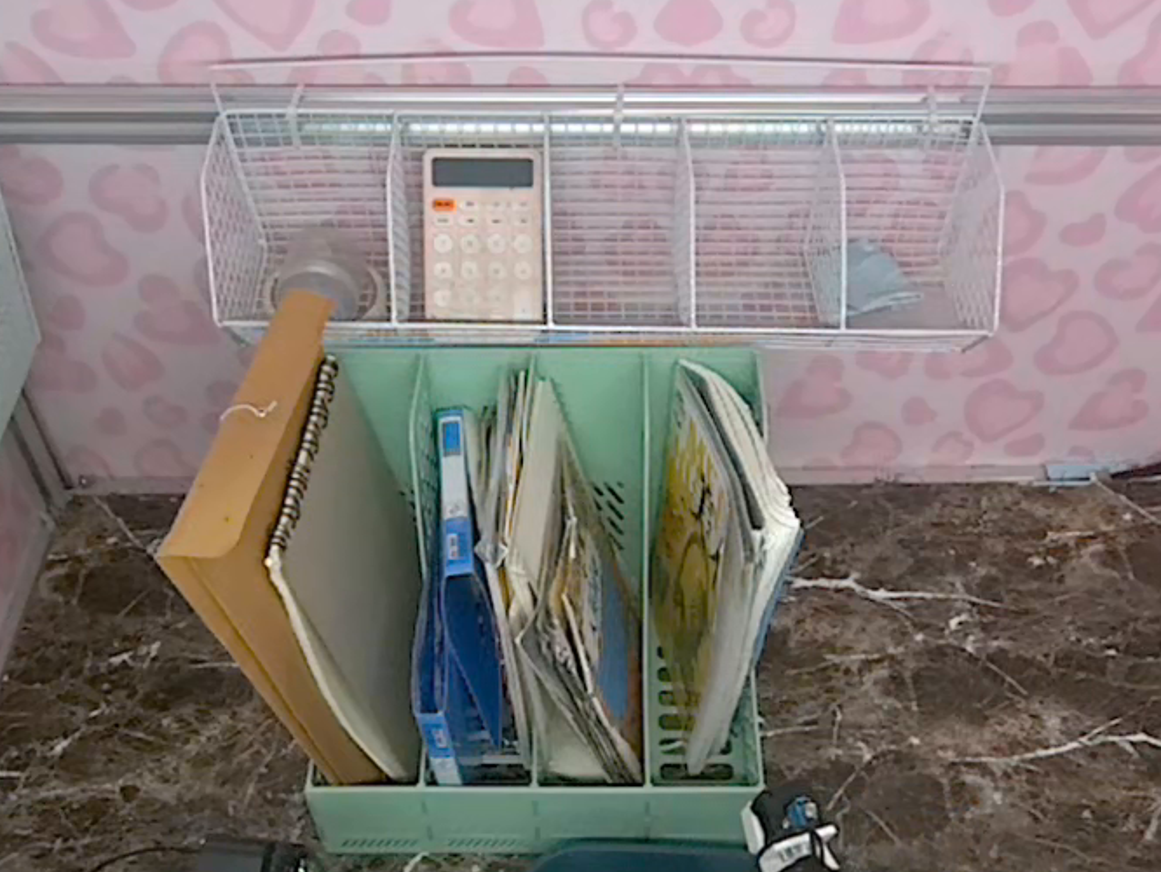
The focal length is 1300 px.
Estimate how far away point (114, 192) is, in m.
1.040
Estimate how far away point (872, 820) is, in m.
1.006
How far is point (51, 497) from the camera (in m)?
1.246
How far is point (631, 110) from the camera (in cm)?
94.4
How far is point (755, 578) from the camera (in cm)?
86.2
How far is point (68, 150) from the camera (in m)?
1.022
